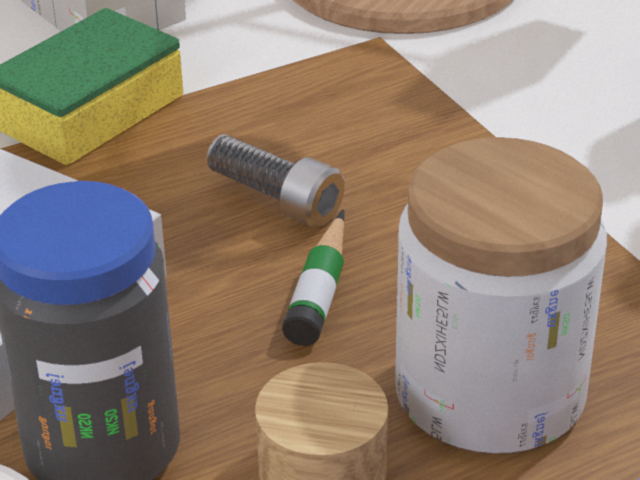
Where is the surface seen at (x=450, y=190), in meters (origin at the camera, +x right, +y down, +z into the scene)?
(0.050, -0.019, 0.578)

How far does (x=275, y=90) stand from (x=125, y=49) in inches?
3.43

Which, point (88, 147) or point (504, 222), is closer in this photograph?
point (504, 222)

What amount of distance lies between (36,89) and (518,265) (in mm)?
320

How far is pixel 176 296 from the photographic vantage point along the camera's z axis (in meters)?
0.70

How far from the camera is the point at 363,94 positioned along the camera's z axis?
0.83m

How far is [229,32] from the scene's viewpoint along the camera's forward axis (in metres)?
0.89

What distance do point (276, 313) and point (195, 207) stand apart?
91 millimetres

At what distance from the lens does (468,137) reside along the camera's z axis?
2.618 feet

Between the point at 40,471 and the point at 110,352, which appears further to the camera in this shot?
the point at 40,471

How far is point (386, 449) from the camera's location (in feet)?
1.97

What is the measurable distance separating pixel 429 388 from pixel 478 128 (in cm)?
23.7

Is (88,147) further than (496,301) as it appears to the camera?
Yes

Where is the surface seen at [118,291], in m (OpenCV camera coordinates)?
(-0.072, 0.018, 0.540)

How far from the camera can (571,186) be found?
57.9cm

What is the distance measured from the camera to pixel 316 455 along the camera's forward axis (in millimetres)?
570

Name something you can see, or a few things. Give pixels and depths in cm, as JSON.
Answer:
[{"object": "cylinder", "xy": [322, 425], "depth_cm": 58.2}, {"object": "marker", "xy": [316, 287], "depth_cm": 67.5}]

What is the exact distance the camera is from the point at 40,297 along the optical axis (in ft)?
1.76
